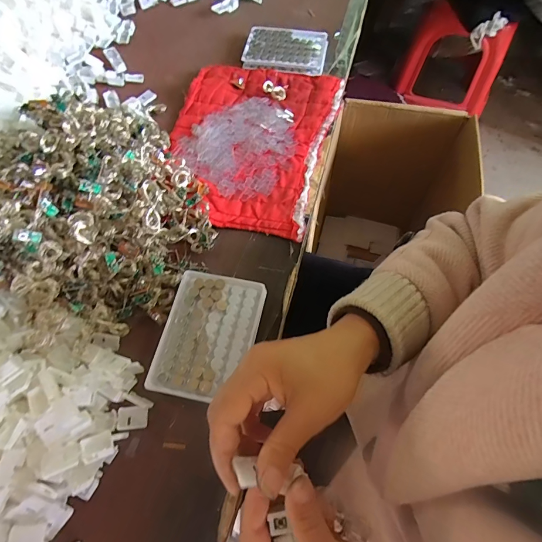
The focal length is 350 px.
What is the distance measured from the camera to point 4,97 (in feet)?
1.58

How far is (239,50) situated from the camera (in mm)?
608

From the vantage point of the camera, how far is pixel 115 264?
0.36m

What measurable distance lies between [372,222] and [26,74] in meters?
1.00

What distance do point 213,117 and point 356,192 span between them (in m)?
0.66

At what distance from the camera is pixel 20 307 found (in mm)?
341

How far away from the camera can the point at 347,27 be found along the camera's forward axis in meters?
0.63

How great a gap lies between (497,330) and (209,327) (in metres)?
0.25

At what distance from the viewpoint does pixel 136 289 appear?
0.36 metres

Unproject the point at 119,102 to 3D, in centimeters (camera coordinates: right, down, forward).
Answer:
(-23.5, -26.0, 54.1)

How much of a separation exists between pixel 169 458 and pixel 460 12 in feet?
4.55

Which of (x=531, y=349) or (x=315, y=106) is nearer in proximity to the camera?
(x=531, y=349)

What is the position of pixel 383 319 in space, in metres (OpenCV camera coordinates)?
(0.085, 0.036, 0.263)

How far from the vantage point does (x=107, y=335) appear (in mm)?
370

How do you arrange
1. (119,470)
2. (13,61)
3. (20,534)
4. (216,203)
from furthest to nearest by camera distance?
(13,61) > (216,203) > (119,470) > (20,534)

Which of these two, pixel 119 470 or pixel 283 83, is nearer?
pixel 119 470

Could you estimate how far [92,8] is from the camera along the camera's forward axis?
61.2 centimetres

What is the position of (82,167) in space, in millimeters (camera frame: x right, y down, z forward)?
(-210, -115, 388)

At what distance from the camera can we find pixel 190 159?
485 mm

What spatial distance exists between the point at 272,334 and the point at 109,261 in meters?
0.19

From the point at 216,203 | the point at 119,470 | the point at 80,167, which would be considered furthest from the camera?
the point at 216,203

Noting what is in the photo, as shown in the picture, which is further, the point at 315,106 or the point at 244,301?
the point at 315,106

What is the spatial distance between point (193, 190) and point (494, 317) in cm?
37.0
